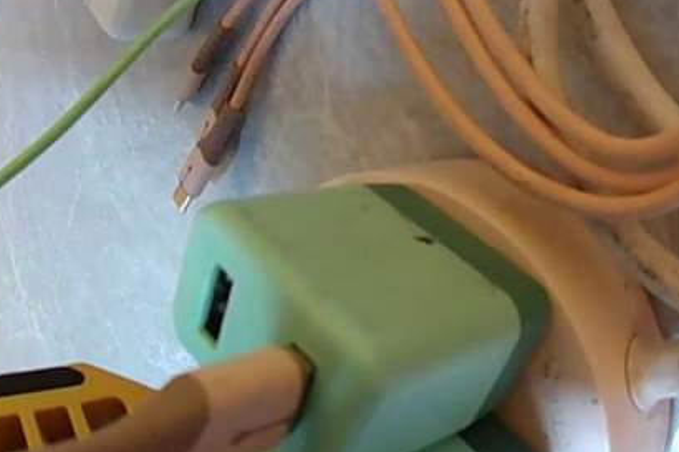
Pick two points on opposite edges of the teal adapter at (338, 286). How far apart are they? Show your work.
True size ≈ 4.8 cm
Edge pixels: (266, 198), (458, 432)
Size in pixels = √((458 - 266)² + (432 - 198)²) = 303 px
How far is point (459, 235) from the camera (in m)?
0.116
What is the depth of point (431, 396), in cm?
9.4
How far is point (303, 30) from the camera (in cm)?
18.8
